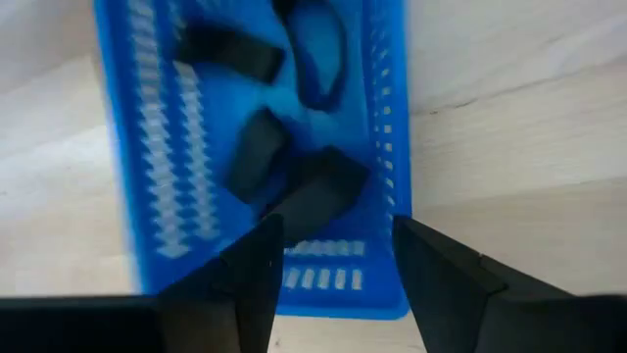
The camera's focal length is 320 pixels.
Question: What's the distance to the spot at column 226, row 73 from the camera position? Use inches.
Answer: Roughly 7.1 inches.

Question: What's the depth to the spot at column 331, row 136? Use inches.
Answer: Looks like 6.7 inches.

Question: What is the depth value of the spot at column 594, row 165? Use inches.
Answer: 5.3 inches from the camera.

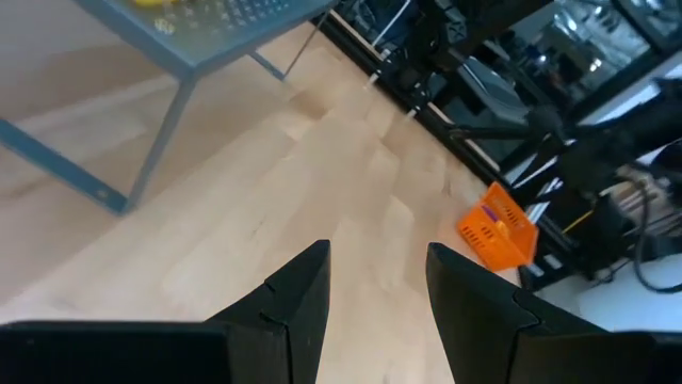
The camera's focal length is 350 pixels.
Question: What's the distance to the spot at column 353, row 238 from the camera position? Use inches.
Answer: Roughly 14.4 inches.

Question: What's the depth to the spot at column 417, row 323? Use inches.
Answer: Looks like 13.7 inches.

Question: What is the depth value of the spot at column 436, row 53? Use inches.
Answer: 25.3 inches from the camera.

